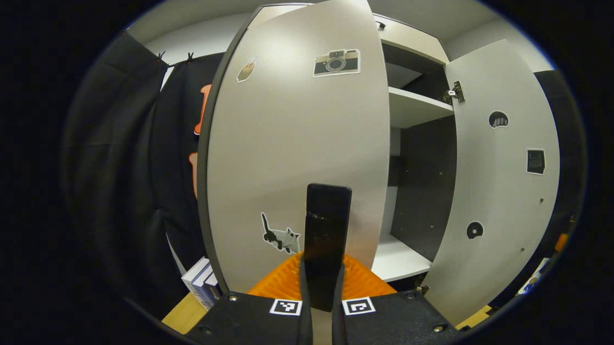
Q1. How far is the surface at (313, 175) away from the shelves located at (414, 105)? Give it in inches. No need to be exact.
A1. I'd say 12 in.

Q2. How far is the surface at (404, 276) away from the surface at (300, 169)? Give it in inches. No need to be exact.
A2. I'd say 16 in.

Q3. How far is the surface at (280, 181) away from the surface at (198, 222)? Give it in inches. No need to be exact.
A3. I'd say 32 in.

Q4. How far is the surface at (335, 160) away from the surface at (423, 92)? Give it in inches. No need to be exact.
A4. I'd say 18 in.

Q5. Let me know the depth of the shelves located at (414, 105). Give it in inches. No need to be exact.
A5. The shelves located at (414, 105) sits about 12 in away.

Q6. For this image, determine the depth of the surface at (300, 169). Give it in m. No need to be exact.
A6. Depth: 0.18 m.

